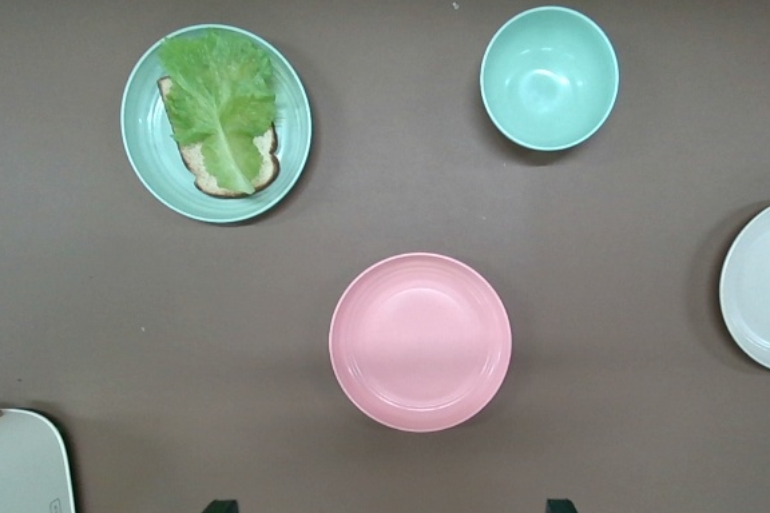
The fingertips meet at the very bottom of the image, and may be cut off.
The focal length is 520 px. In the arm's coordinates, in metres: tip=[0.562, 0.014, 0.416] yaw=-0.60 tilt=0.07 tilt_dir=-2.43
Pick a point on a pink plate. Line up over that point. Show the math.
Pink plate: at (420, 333)
Where the gripper would land: (424, 312)
Error right in the image ≈ -0.005 m
Error up in the image ≈ -0.023 m
Image right, in the arm's axes = (cos(yaw), sin(yaw)) = (cos(-0.60), sin(-0.60)) = (0.825, -0.565)
Image up, in the arm's axes = (-sin(yaw), cos(yaw)) = (0.565, 0.825)
Move = error right × image right + error up × image up = -0.005 × (0.825, -0.565) + (-0.023) × (0.565, 0.825) = (-0.017, -0.016) m
Target = tip + move = (0.562, 0.014) + (-0.017, -0.016) = (0.545, -0.002) m
Distance to move = √((-0.017)² + (-0.016)²) = 0.023 m
Already lined up (within 0.02 m)? 0.023 ≥ 0.02, so no
